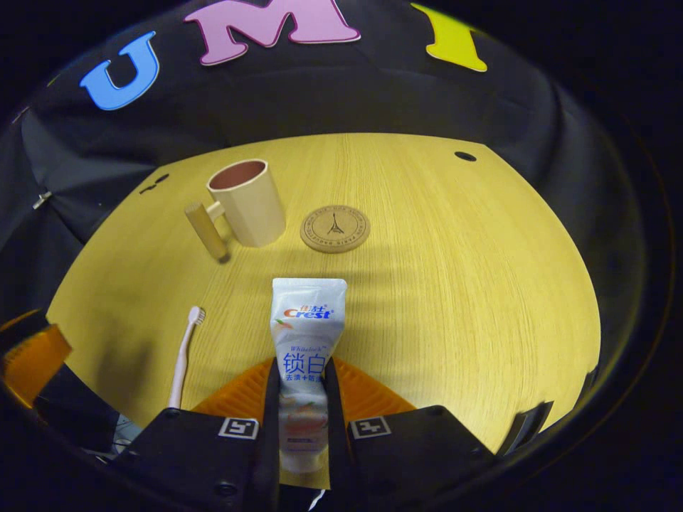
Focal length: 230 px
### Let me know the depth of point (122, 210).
43.2 cm.

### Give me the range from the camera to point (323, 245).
26.5 cm.

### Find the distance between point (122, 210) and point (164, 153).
27.3 cm.

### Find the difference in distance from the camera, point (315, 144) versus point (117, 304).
28.9 cm.

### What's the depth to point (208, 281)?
24.2 cm.

